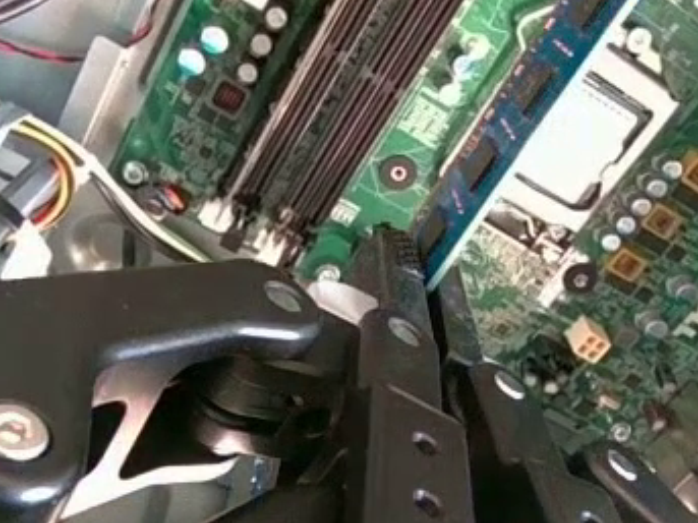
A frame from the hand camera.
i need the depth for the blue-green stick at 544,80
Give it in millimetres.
158 millimetres

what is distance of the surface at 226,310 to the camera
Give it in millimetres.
108 millimetres

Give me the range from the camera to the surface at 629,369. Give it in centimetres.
29.6 centimetres

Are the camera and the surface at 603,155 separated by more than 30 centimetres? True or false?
false

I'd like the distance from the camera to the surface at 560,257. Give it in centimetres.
27.4 centimetres

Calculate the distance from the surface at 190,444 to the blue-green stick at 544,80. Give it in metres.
0.097 metres

